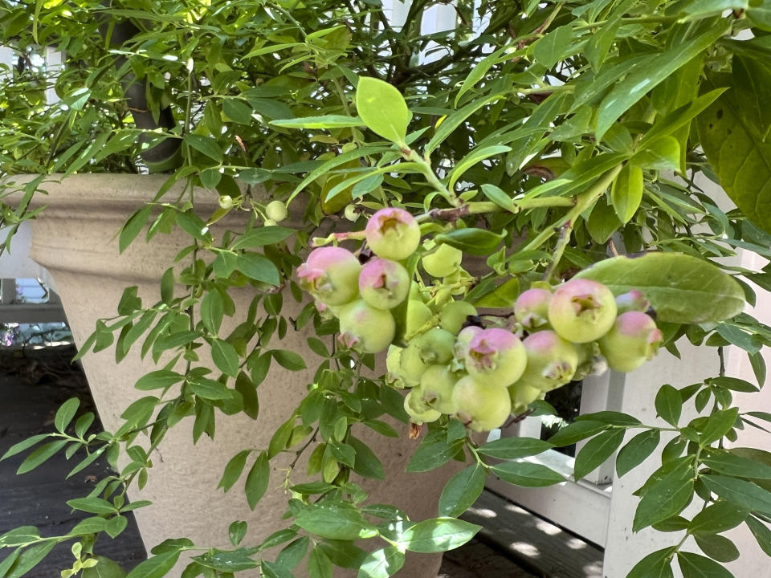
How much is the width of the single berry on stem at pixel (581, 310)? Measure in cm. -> About 1.2 cm.
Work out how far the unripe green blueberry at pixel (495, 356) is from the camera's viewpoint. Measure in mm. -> It's 180 mm away.
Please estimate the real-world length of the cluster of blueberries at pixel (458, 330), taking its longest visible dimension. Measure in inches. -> Roughly 2.7 in.
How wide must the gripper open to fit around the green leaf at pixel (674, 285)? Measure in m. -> Just about 0.014 m.
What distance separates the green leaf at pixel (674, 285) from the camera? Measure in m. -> Looks like 0.197 m.
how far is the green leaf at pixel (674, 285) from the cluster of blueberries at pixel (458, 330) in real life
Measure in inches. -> Roughly 1.7 in in a straight line.
